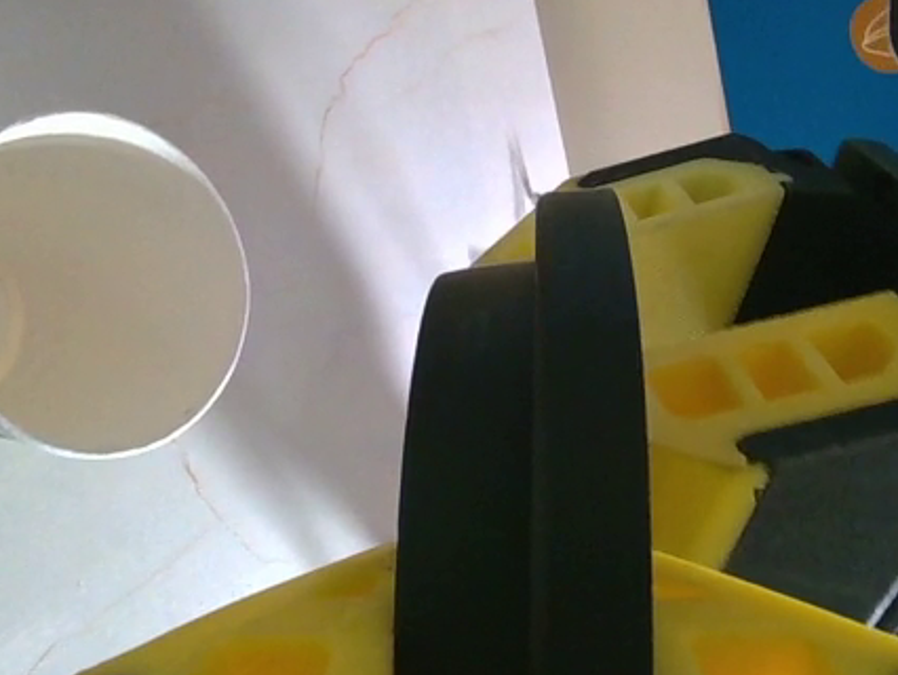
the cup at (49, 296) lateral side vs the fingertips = left
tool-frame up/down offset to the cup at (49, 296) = 5.4 cm down
